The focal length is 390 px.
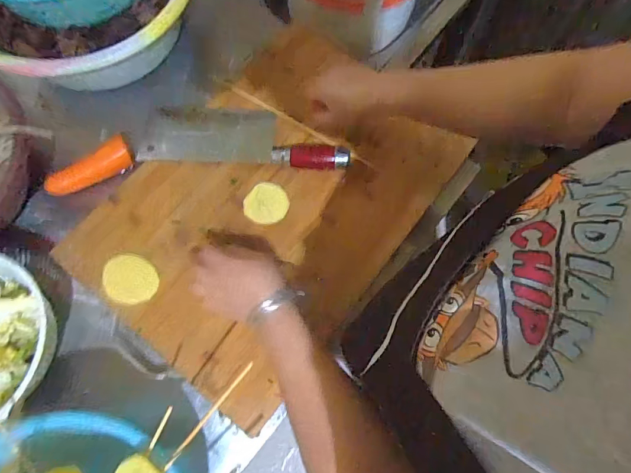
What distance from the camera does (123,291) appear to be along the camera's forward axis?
50.6 cm

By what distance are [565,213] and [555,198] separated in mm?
17

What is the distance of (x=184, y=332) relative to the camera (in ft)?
1.606

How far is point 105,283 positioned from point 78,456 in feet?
0.650

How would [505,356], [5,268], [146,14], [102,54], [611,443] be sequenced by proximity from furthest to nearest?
[146,14] → [102,54] → [5,268] → [505,356] → [611,443]

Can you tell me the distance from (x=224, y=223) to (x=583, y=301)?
0.439 meters

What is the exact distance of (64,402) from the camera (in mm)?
495

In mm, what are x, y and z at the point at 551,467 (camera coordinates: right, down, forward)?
(88, 86, 147)

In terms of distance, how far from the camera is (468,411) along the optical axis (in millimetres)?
185

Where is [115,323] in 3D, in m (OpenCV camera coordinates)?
(-0.257, 0.112, 0.503)

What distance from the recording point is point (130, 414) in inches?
20.42

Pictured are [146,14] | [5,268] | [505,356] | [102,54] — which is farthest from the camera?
[146,14]

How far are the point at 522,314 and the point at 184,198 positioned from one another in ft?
1.507

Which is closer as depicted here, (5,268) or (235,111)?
(5,268)

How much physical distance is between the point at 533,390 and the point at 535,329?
3.0 centimetres

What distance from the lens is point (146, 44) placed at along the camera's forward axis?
21.54 inches

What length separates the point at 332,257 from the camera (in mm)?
524

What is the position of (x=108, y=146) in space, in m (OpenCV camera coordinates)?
(-0.296, -0.129, 0.561)

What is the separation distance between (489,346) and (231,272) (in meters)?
0.296

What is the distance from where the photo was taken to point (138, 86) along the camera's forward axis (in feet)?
2.208

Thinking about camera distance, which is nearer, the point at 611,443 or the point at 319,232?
the point at 611,443

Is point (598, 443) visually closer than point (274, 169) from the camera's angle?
Yes

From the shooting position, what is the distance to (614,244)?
0.176 meters
